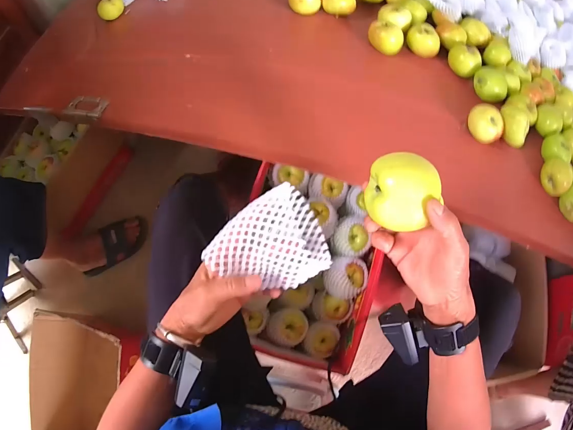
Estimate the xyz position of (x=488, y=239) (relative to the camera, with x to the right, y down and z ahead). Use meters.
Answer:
(0.513, 0.054, 0.675)

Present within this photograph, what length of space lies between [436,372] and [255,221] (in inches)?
9.75

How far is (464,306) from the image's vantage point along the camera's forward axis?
0.809 feet

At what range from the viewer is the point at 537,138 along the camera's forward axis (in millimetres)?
440

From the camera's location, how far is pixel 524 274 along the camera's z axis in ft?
1.899

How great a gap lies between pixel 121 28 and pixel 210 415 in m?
0.747

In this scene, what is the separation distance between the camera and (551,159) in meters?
0.388

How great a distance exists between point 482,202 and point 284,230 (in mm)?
330

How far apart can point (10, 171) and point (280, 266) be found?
32.31 inches

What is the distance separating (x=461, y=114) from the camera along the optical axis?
459 millimetres

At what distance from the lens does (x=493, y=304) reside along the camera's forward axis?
33.0 centimetres

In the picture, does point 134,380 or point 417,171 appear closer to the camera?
point 417,171

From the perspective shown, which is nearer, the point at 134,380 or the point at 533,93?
the point at 134,380

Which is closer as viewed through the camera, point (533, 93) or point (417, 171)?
point (417, 171)

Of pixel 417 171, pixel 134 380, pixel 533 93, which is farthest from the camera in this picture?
pixel 533 93

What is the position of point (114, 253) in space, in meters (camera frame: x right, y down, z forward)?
(-0.471, 0.101, 0.766)

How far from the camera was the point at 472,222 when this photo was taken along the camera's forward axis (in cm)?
41.5

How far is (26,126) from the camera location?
661mm

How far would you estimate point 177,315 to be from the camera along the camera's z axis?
11.49 inches

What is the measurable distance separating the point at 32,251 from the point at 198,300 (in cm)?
49.1

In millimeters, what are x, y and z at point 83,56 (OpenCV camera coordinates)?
(-444, -363, 525)

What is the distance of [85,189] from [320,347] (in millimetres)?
693

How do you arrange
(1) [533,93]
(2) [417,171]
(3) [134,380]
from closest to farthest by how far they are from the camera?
(2) [417,171], (3) [134,380], (1) [533,93]
